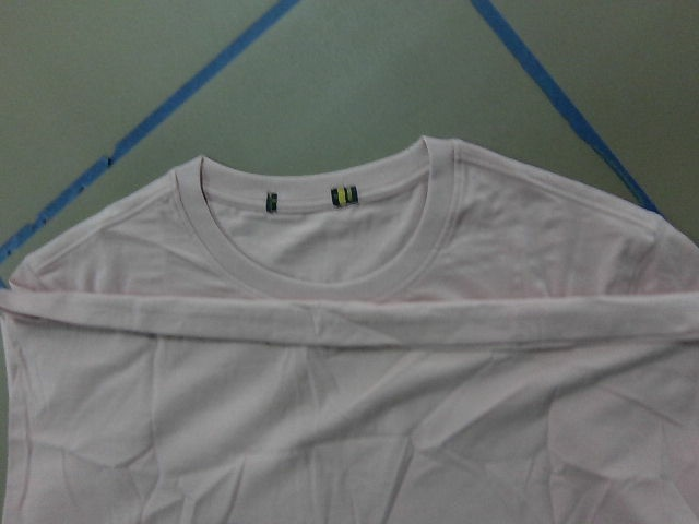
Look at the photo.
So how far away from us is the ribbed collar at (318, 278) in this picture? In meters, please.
Its depth is about 0.341 m.
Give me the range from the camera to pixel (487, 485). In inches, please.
12.8 in or so.
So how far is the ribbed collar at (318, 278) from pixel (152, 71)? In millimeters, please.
Best guess: 189 mm.
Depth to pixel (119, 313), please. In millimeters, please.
About 360 mm.
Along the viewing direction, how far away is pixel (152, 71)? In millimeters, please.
I'd say 357 mm.
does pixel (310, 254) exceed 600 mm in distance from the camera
No
